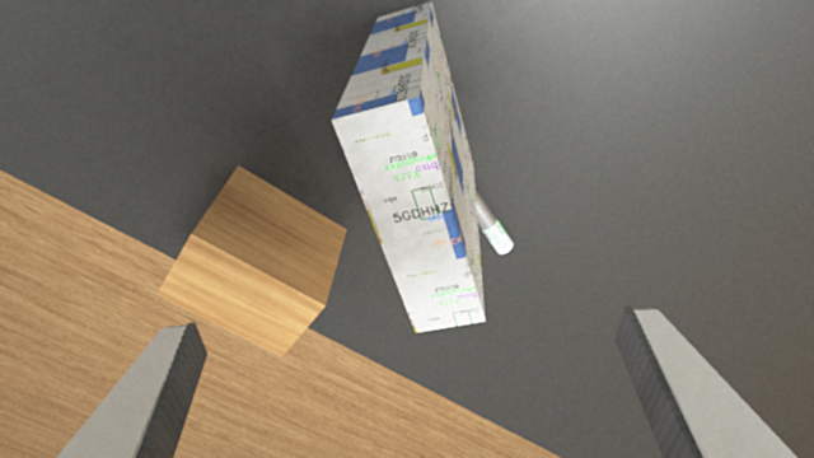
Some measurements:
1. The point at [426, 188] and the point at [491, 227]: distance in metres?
0.148
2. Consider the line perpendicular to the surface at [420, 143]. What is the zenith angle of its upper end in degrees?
0
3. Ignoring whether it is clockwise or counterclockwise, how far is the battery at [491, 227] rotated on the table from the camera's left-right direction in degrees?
56
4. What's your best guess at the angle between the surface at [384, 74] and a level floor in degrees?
90
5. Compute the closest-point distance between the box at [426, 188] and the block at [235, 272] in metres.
0.062
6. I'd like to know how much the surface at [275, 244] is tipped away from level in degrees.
90
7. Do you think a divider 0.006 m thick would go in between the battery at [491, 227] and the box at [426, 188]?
yes
